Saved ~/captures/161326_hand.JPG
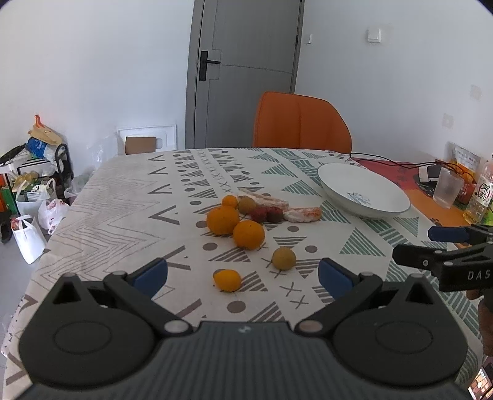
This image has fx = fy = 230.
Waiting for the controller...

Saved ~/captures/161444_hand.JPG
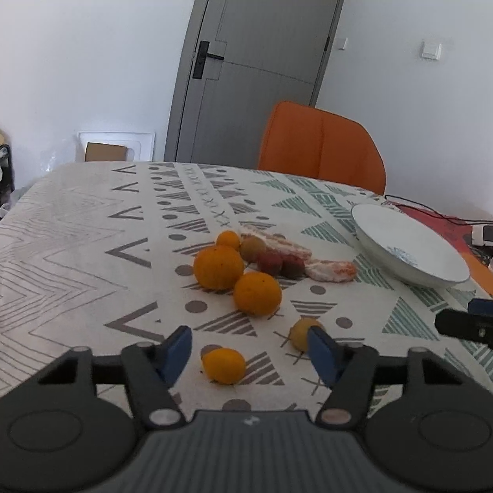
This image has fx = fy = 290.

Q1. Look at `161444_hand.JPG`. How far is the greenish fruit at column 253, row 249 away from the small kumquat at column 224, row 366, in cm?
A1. Around 14.4 cm, point to point.

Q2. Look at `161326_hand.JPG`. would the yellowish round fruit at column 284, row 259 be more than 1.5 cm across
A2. Yes

